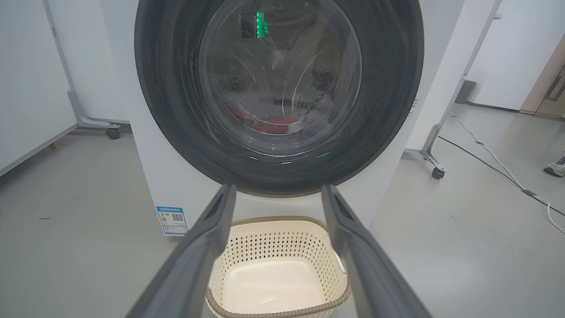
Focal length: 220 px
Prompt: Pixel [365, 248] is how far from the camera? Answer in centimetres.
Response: 6.6 centimetres.

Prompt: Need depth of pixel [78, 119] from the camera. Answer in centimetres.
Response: 103.4 centimetres.

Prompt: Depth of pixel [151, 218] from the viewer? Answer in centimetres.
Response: 66.7 centimetres.

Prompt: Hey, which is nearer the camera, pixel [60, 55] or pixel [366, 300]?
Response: Pixel [366, 300].

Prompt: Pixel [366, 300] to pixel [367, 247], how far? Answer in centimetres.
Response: 1.5 centimetres.

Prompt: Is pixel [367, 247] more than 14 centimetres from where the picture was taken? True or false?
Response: False.

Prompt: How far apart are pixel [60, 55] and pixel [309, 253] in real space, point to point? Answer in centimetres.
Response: 130.8 centimetres.

